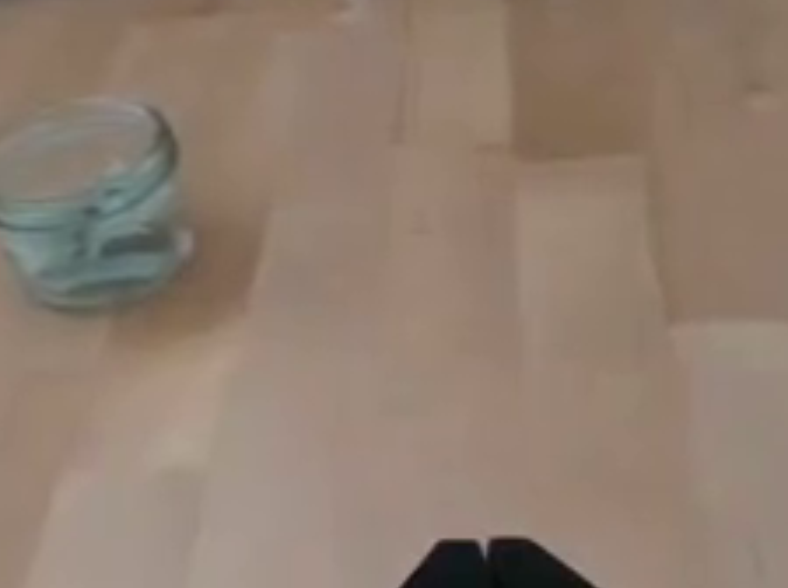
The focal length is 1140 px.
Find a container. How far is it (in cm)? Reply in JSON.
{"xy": [75, 176], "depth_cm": 38.8}
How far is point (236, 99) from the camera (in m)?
0.504
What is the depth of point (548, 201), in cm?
41.9
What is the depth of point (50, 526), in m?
0.330
